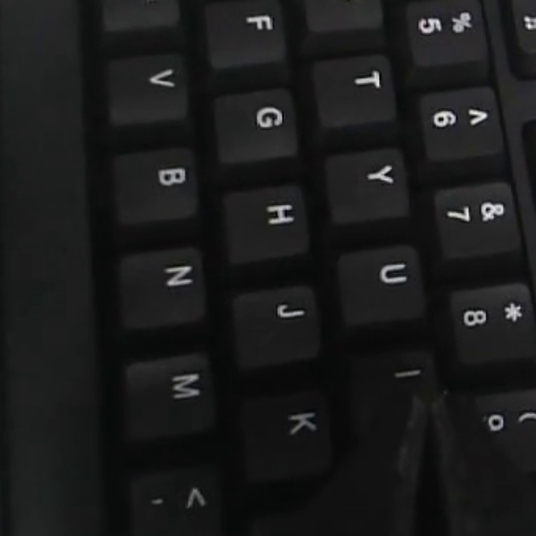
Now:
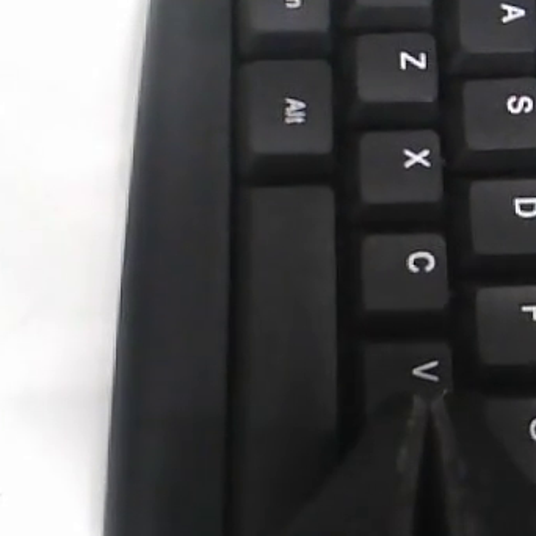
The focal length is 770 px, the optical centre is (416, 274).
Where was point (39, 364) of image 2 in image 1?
out of view
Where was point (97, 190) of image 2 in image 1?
out of view
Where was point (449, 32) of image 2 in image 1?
out of view
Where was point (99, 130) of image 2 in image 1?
out of view
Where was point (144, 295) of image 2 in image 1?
out of view
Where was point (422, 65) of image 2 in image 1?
out of view
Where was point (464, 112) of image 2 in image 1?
out of view
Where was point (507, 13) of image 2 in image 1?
out of view
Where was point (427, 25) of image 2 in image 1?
out of view
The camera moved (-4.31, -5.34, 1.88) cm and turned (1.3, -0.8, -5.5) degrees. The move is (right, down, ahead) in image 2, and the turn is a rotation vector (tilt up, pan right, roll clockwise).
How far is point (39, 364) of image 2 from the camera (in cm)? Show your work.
In image 1: out of view, so can't triangulate
Depth by eye ≈ 14.3 cm
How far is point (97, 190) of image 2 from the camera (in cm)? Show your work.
In image 1: out of view, so can't triangulate
Depth by eye ≈ 15.0 cm
